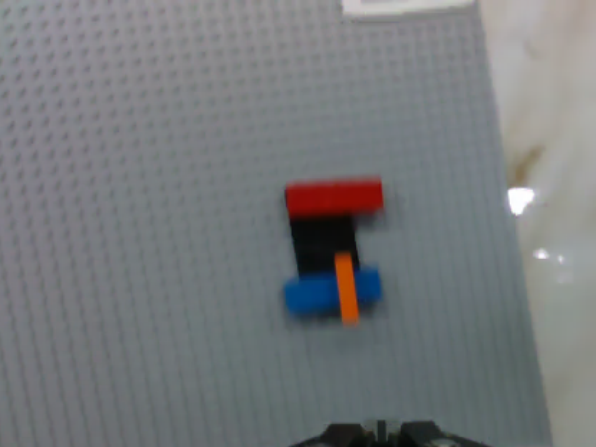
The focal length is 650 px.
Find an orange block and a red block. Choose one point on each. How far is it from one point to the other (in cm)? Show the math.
Orange block: at (342, 257), depth ≈ 33.0 cm
Red block: at (336, 196), depth ≈ 32.8 cm
Offset in the image plane ≈ 3.1 cm
Depth offset = 33.0 - 32.8 = 0.2 cm
Total distance = sqrt(offset in the image plane^2 + depth offset^2) = sqrt(3.1^2 + 0.2^2) = 3.1 cm
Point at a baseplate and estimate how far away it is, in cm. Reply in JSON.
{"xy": [135, 114], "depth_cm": 32.5}
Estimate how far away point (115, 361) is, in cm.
32.0
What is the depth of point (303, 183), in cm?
33.3
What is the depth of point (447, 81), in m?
0.345
